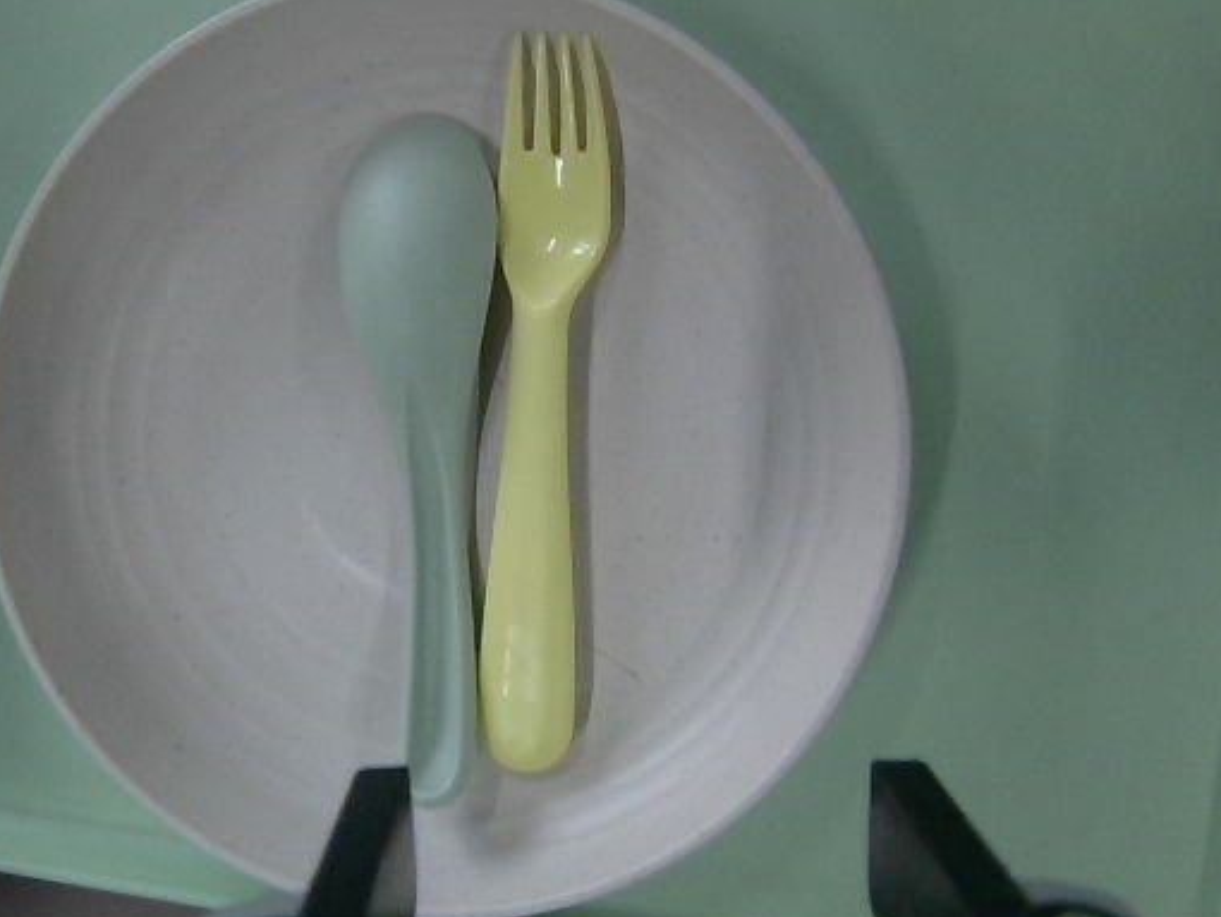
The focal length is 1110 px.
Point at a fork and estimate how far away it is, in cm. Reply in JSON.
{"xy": [554, 164], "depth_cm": 24.2}
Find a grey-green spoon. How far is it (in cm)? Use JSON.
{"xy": [420, 199], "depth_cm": 23.9}
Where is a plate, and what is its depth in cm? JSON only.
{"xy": [192, 484], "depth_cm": 26.1}
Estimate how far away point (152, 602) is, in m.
0.260
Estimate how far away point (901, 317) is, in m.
0.245
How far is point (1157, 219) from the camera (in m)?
0.237
